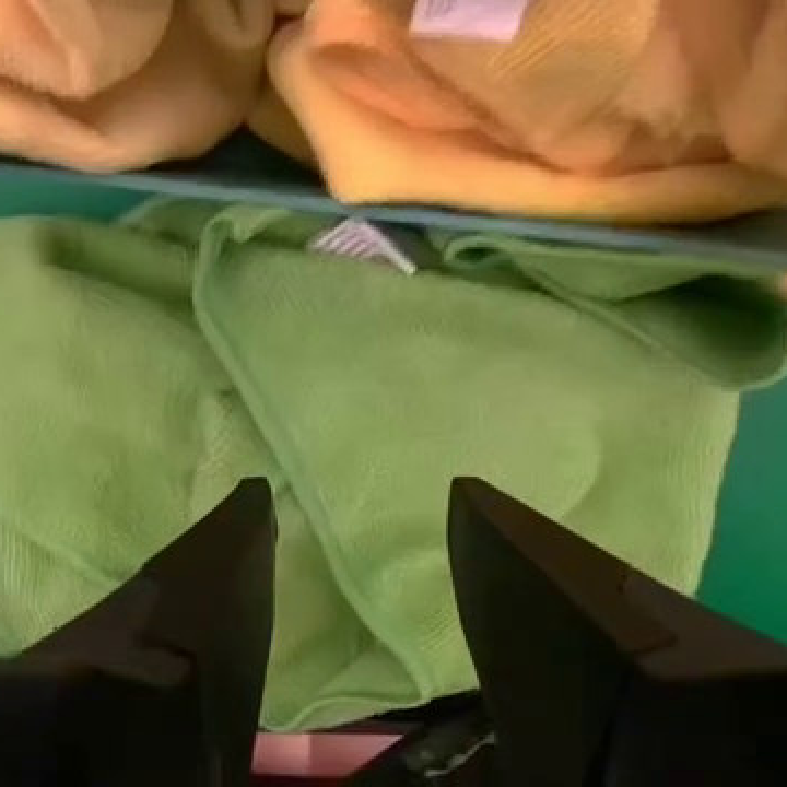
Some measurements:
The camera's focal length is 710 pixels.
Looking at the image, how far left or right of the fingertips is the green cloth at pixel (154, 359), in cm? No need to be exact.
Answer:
left by 6
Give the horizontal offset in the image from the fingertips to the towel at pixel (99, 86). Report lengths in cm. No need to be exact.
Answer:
left by 5
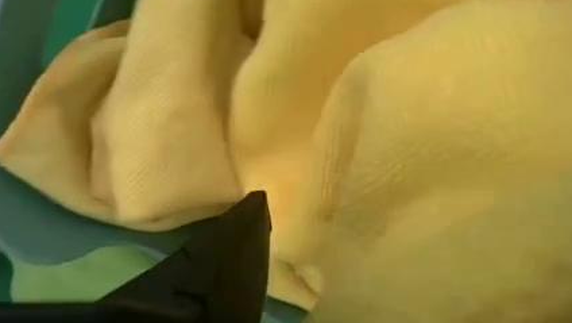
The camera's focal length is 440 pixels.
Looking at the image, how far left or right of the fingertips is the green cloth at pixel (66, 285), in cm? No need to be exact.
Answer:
left by 14
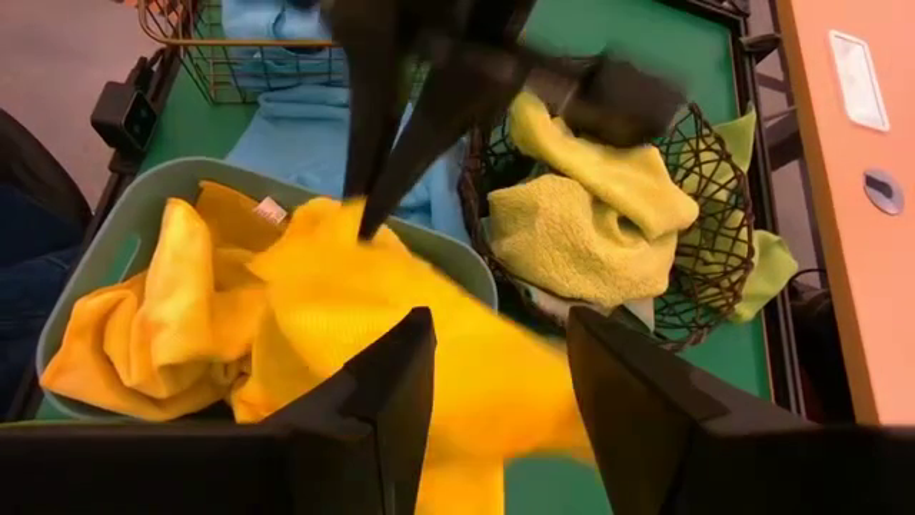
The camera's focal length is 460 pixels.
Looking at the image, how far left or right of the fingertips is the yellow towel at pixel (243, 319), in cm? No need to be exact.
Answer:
left by 16
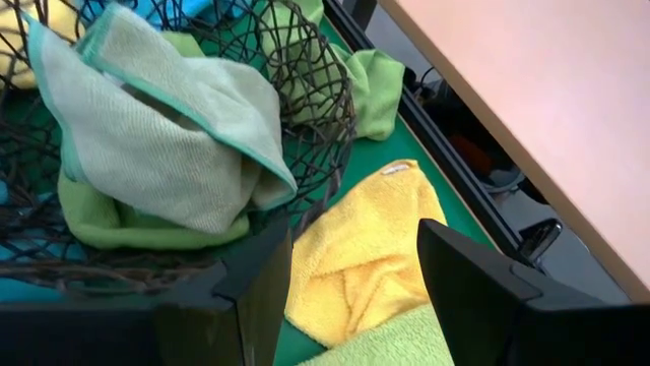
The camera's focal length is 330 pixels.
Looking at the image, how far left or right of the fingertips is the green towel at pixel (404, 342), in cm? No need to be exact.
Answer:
right by 6
